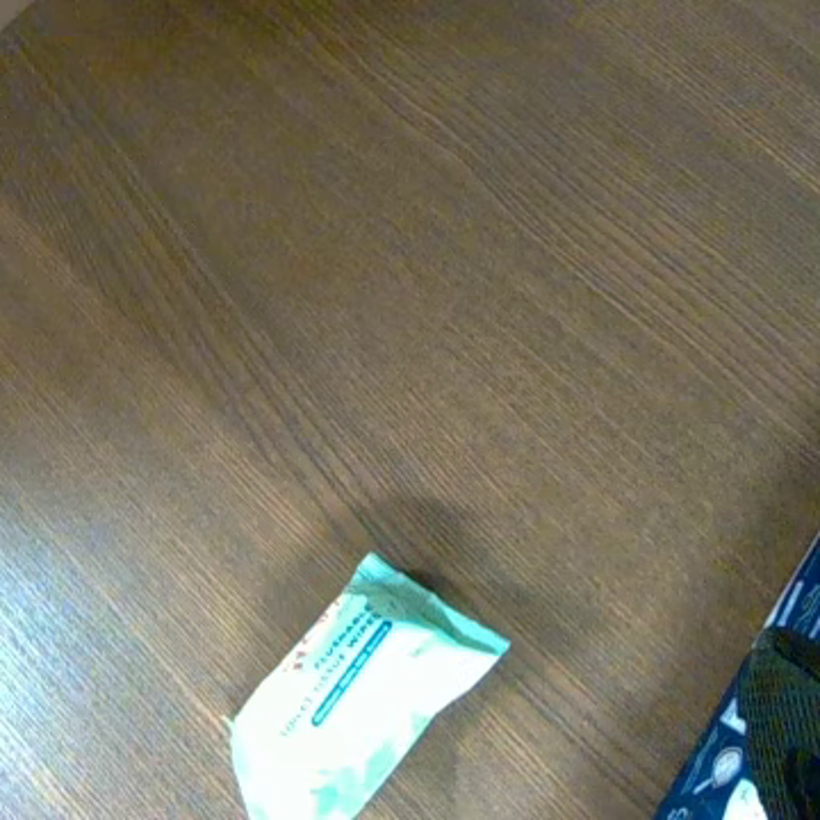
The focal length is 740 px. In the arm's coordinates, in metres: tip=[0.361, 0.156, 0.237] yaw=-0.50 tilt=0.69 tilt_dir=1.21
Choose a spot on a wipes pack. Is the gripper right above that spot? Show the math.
Wipes pack: pixel (390, 657)
Spot straight below the gripper: (437, 612)
Gap right in the picture ~ -0.018 m
Gap up in the picture ~ -0.017 m
Picture right, in the arm's axes = (cos(yaw), sin(yaw)) = (cos(-0.50), sin(-0.50)) = (0.878, -0.479)
Picture up, in the arm's axes = (-sin(yaw), cos(yaw)) = (0.479, 0.878)
Move = gap right * picture right + gap up * picture up = -0.018 * (0.878, -0.479) + (-0.017) * (0.479, 0.878) = (-0.024, -0.006) m
New position = tip + move = (0.361, 0.156) + (-0.024, -0.006) = (0.337, 0.150) m
Distance to move = sqrt((-0.024)**2 + (-0.006)**2) = 0.025 m
Lined up (within 0.02 m)? 0.025 >= 0.02, so no
